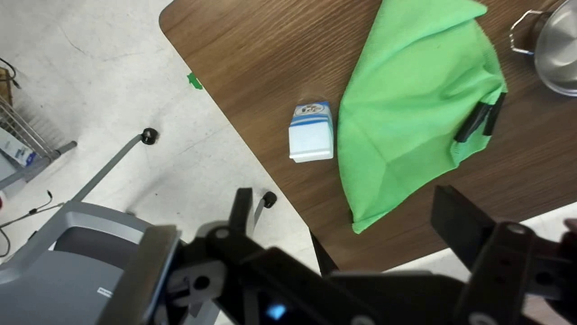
What's the camera depth reading for the green cloth at (419, 95)?
35.5 centimeters, roughly.

Is the surface at (240, 252) farther from the camera than the surface at (520, 21), or is it the other way around?
The farther one is the surface at (520, 21).

Is the surface at (278, 254) or the surface at (46, 262) the nearer one?
I'd say the surface at (278, 254).

